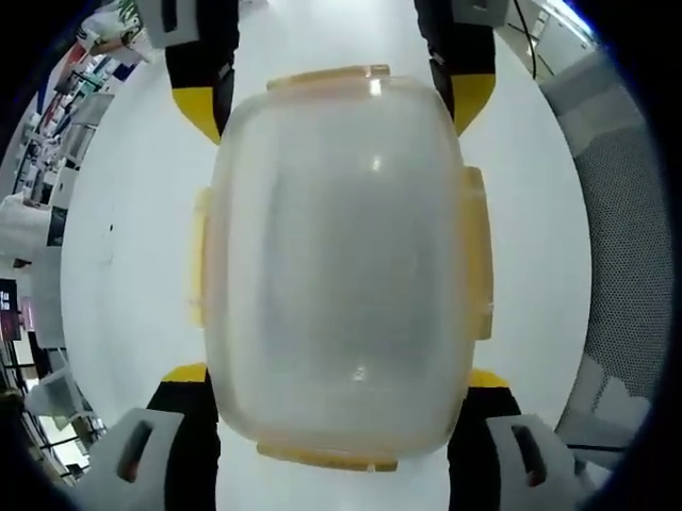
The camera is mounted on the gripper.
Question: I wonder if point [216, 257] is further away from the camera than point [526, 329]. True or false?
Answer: False.

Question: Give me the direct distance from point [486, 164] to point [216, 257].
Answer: 187 mm.

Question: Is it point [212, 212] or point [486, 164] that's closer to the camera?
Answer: Point [212, 212].

